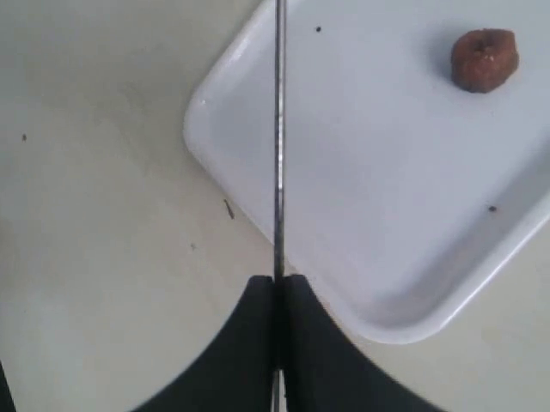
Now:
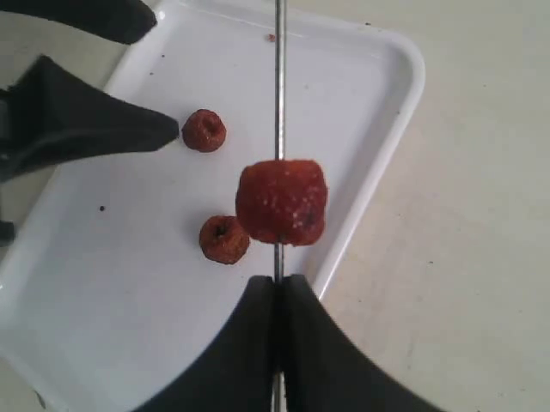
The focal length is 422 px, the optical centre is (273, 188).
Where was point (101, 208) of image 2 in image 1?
[318, 28]
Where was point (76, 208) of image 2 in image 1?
[289, 29]
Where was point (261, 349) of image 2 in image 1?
on the gripper
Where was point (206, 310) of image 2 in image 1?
[435, 145]
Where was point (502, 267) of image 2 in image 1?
out of view
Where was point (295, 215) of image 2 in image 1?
out of view
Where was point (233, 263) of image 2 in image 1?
[489, 90]
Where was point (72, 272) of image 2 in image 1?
[277, 94]
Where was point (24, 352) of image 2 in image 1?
[220, 165]
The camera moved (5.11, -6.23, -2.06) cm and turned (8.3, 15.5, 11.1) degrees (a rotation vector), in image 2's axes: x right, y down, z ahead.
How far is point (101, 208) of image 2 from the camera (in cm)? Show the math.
Match in image 1: (318, 28)
Lens distortion: small
Without the rotation = (318, 28) rotated by (-8.3, -15.5, -11.1) degrees = (179, 98)
Disparity in y = 98 − 208 = -110 px
Pixels from centre = 98 − 188 = -90 px
Depth = (focal length × move down − pixels from centre × move ahead) / disparity = (422 × (-6.23) − (-90) × (-2.06)) / (-110) = (-2629.06 − 185.4) / (-110) = -2814.46 / (-110) = 25.6 cm
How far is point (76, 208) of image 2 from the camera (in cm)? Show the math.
Match in image 1: (289, 29)
Lens distortion: small
Without the rotation = (289, 29) rotated by (-8.3, -15.5, -11.1) degrees = (150, 102)
Disparity in y = 102 − 208 = -106 px
Pixels from centre = 102 − 188 = -86 px
Depth = (focal length × move down − pixels from centre × move ahead) / disparity = (422 × (-6.23) − (-86) × (-2.06)) / (-106) = (-2629.06 − 177.16) / (-106) = -2806.22 / (-106) = 26.5 cm
